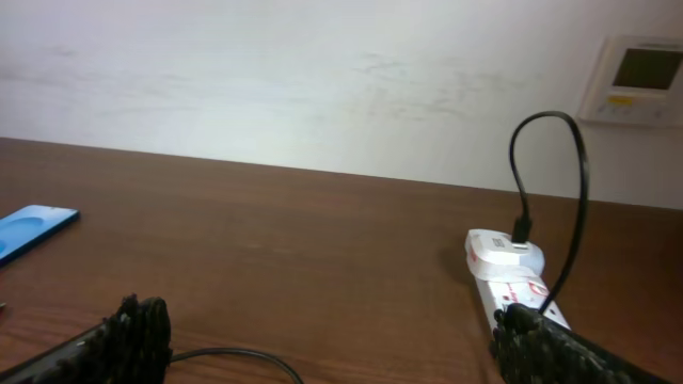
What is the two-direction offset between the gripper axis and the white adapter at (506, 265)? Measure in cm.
Move 16.6 centimeters right and 13.8 centimeters down.
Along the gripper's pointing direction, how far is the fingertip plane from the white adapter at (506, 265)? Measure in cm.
That'd be 21.1 centimeters.
